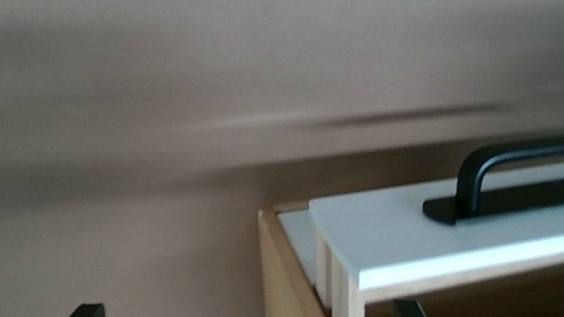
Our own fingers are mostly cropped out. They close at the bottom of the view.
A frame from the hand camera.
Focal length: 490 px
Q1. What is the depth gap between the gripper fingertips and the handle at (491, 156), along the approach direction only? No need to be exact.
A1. Around 9 centimetres forward.

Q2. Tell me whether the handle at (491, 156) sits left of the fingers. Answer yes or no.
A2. No

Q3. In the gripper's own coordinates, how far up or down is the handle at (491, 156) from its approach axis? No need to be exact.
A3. Move the gripper 4 centimetres up.

